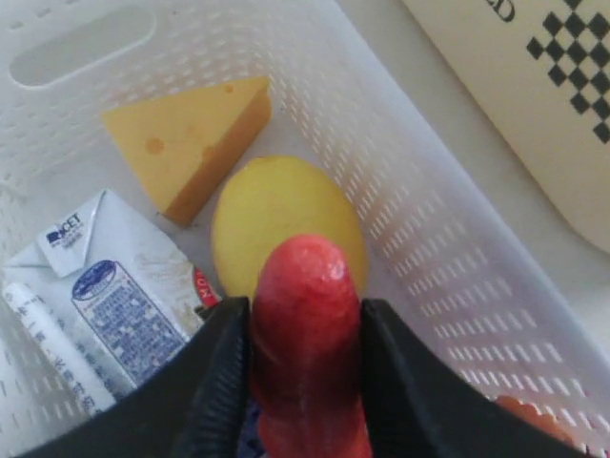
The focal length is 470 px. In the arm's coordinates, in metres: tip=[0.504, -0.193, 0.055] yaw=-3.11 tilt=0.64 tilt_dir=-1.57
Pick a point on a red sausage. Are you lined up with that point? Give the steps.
Red sausage: pixel (307, 333)
Where the gripper would land if lowered straight down: (309, 332)
Offset right in the picture ≈ -0.001 m
Offset up in the picture ≈ -0.001 m
Picture right, in the arm's axes = (cos(yaw), sin(yaw)) = (cos(-3.11), sin(-3.11)) = (-1.000, -0.032)
Picture up, in the arm's axes = (-sin(yaw), cos(yaw)) = (0.032, -1.000)
Move = offset right · picture right + offset up · picture up = -0.001 · (-1.000, -0.032) + (-0.001) · (0.032, -1.000) = (0.001, 0.001) m
Target = tip + move = (0.504, -0.193) + (0.001, 0.001) = (0.505, -0.192) m
Length of the move = √(0.001² + 0.001²) = 0.001 m
Lined up (within 0.02 m)? 0.001 < 0.02, so yes
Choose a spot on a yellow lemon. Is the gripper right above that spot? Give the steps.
Yellow lemon: pixel (286, 224)
Where the gripper would land if lowered straight down: (309, 332)
Offset right in the picture ≈ -0.006 m
Offset up in the picture ≈ 0.034 m
Picture right, in the arm's axes = (cos(yaw), sin(yaw)) = (cos(-3.11), sin(-3.11)) = (-1.000, -0.032)
Picture up, in the arm's axes = (-sin(yaw), cos(yaw)) = (0.032, -1.000)
Move = offset right · picture right + offset up · picture up = -0.006 · (-1.000, -0.032) + 0.034 · (0.032, -1.000) = (0.007, -0.034) m
Target = tip + move = (0.504, -0.193) + (0.007, -0.034) = (0.511, -0.227) m
Length of the move = √(0.007² + (-0.034)²) = 0.035 m
Lined up (within 0.02 m)? 0.035 ≥ 0.02, so no
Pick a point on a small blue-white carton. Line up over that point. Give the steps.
Small blue-white carton: pixel (105, 295)
Where the gripper would land if lowered straight down: (309, 332)
Offset right in the picture ≈ -0.063 m
Offset up in the picture ≈ 0.012 m
Picture right, in the arm's axes = (cos(yaw), sin(yaw)) = (cos(-3.11), sin(-3.11)) = (-1.000, -0.032)
Picture up, in the arm's axes = (-sin(yaw), cos(yaw)) = (0.032, -1.000)
Move = offset right · picture right + offset up · picture up = -0.063 · (-1.000, -0.032) + 0.012 · (0.032, -1.000) = (0.063, -0.010) m
Target = tip + move = (0.504, -0.193) + (0.063, -0.010) = (0.567, -0.203) m
Length of the move = √(0.063² + (-0.010)²) = 0.064 m
Lined up to begin with (within 0.02 m)? 0.064 ≥ 0.02, so no
